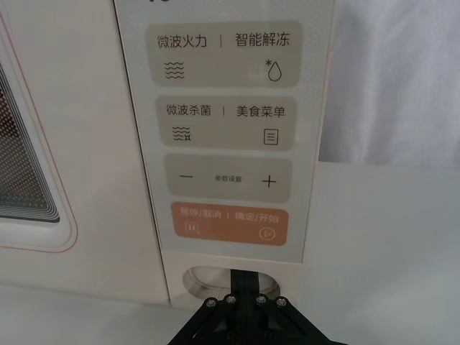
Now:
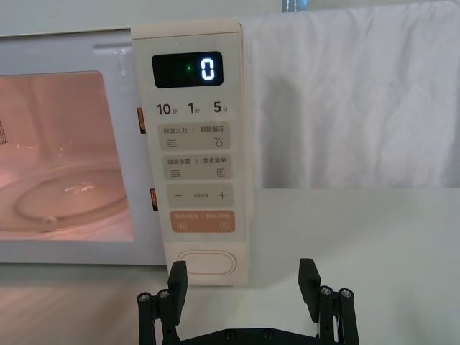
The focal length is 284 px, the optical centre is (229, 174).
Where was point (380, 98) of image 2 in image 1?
out of view
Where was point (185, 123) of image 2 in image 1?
[204, 24]
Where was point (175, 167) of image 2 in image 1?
[182, 122]
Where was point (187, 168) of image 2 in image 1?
[205, 124]
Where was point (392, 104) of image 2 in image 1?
out of view
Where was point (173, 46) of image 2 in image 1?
out of view
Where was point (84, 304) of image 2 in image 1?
[46, 324]
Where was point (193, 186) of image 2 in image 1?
[215, 161]
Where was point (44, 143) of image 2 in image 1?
hidden
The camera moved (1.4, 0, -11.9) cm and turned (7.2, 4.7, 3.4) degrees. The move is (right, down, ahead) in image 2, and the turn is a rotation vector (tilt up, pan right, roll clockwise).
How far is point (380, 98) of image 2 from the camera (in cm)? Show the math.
Same point in image 1: out of view, so can't triangulate
Estimated depth ≈ 53.3 cm
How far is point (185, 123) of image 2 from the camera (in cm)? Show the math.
Same point in image 1: (204, 24)
Lens distortion: small
Corrected for the turn = (204, 24) rotated by (-7.2, -4.7, -3.4) degrees = (175, 68)
Shift in y = 68 − 123 = -55 px
Pixels from centre = 68 − 174 = -106 px
Depth = (focal length × move down − pixels from centre × move ahead) / shift = (284 × 0 − (-106) × (-11.9)) / (-55) = (0 − 1261.4) / (-55) = -1261.4 / (-55) = 22.9 cm
